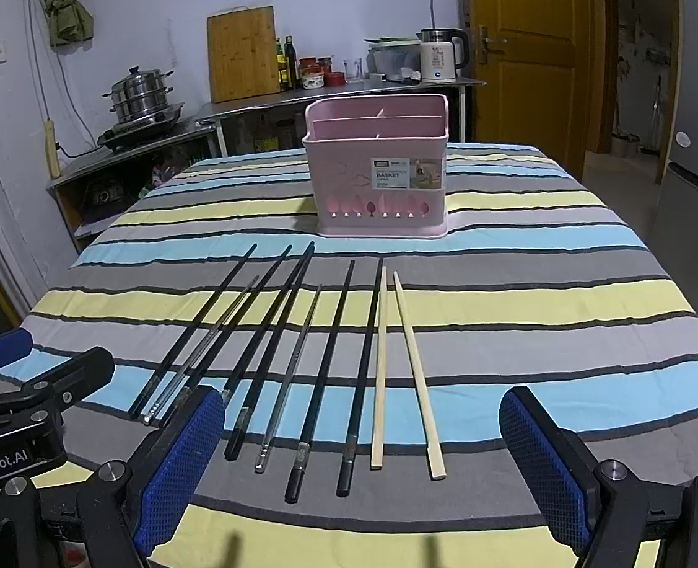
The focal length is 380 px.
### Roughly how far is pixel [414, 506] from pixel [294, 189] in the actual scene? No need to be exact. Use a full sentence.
The distance separating pixel [414, 506] and pixel [294, 189] is roughly 46 centimeters.

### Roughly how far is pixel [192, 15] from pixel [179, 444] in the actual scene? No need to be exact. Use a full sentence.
The distance separating pixel [192, 15] and pixel [179, 444] is roughly 192 centimeters.

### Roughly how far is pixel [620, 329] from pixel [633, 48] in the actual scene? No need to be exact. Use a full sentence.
The distance separating pixel [620, 329] and pixel [633, 48] is roughly 406 centimeters.

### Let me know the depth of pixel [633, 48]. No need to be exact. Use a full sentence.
Pixel [633, 48] is at a depth of 238 centimeters.

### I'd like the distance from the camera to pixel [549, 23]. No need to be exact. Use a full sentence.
Looking through the camera, pixel [549, 23] is about 138 centimeters away.

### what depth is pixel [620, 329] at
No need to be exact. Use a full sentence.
The camera sees pixel [620, 329] at a depth of 25 centimeters.

